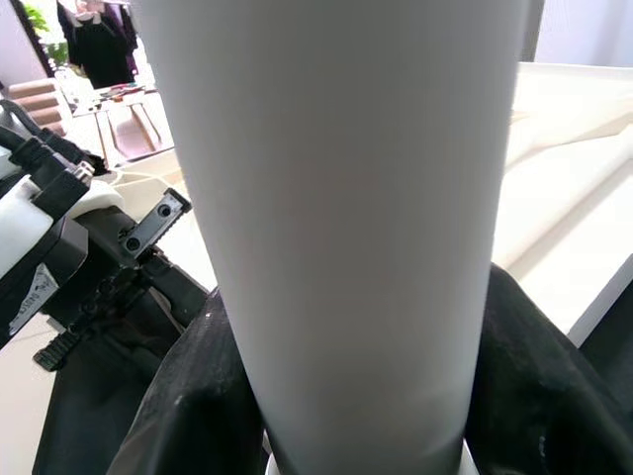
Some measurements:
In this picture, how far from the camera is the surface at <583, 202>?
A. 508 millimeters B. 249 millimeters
B.
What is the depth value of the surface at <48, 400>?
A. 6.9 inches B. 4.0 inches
A.
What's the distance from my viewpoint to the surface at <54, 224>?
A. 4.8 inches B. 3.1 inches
A.
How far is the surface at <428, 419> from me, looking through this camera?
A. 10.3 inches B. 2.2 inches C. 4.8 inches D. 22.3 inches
B.
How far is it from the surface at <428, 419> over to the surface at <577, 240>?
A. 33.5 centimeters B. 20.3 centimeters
B.
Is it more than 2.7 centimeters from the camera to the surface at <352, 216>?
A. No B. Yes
B.
